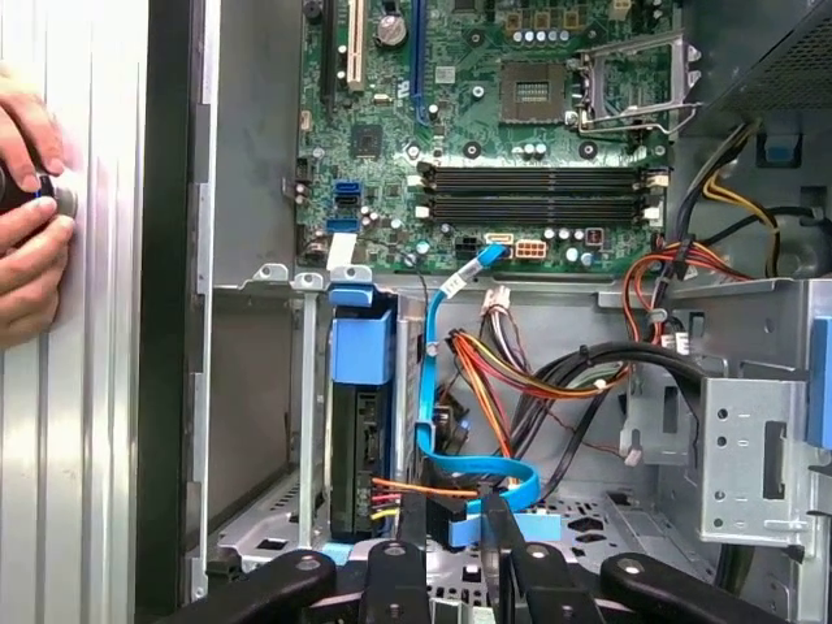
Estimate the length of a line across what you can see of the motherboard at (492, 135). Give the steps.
Actual span ~ 24.5 cm
Opposite edges: (300, 132), (667, 139)
Span in pixels = sqrt((667 - 300)**2 + (139 - 132)**2) = 367 px
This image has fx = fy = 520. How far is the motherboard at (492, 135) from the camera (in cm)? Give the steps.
Distance = focal length * actual span / span in pixels = 520 * 24.5 / 367 = 34.7 cm
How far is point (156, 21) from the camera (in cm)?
20.2
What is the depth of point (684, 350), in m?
0.289
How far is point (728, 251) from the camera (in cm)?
33.5
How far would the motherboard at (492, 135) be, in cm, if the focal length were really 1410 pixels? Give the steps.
Distance = focal length * actual span / span in pixels = 1410 * 24.5 / 367 = 94.1 cm
